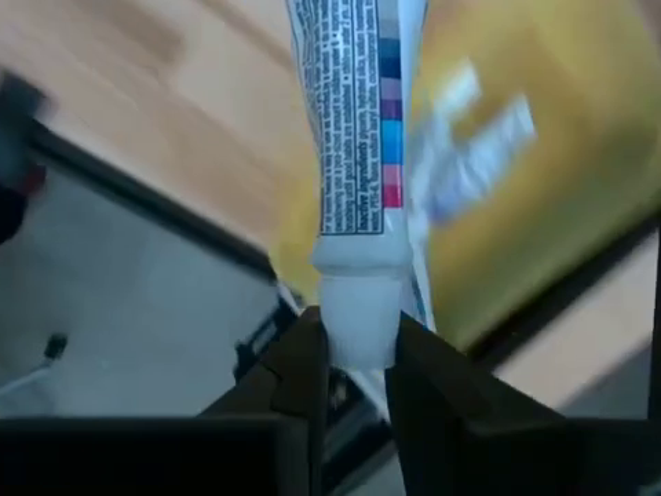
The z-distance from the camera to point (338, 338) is 88 mm.
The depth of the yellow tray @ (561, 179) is 284 mm.
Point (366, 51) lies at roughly 81 mm from the camera.
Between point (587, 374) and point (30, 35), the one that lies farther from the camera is point (587, 374).
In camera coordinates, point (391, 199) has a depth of 80 mm.
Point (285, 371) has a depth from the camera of 71 mm.
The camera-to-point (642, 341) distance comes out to 383 mm.
